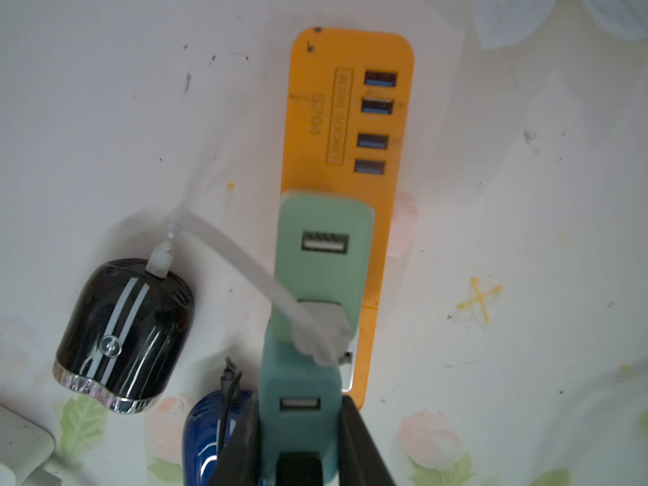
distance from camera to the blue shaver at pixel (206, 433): 142 mm.
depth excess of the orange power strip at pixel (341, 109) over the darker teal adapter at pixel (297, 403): 41 mm.
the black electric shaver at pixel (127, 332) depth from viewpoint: 128 mm.
